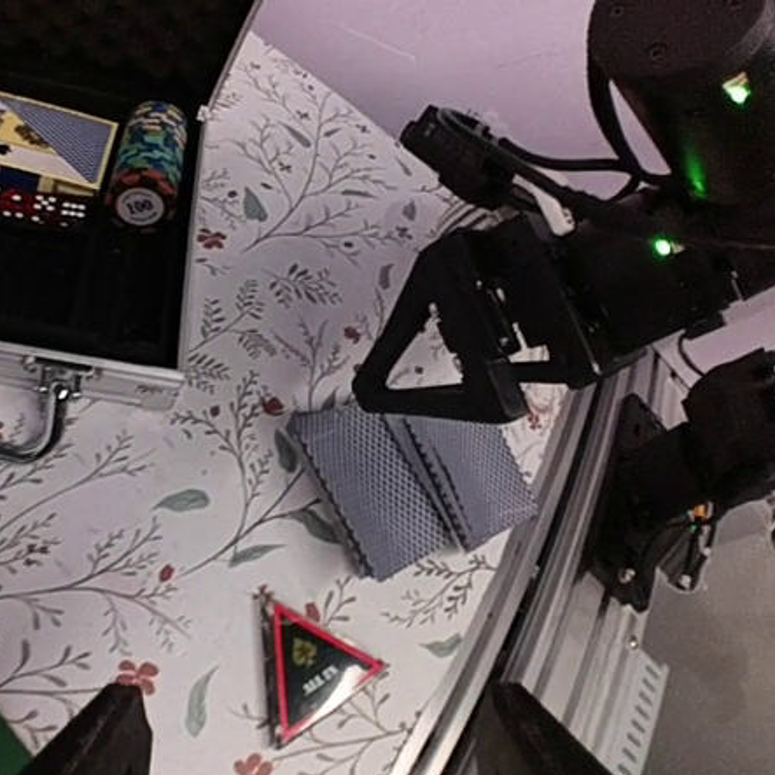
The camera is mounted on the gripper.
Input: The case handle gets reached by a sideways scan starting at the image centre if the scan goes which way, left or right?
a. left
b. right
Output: a.
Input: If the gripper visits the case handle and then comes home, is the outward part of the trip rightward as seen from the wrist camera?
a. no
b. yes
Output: a.
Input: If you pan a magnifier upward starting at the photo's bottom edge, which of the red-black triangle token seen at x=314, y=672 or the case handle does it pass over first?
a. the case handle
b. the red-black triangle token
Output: b.
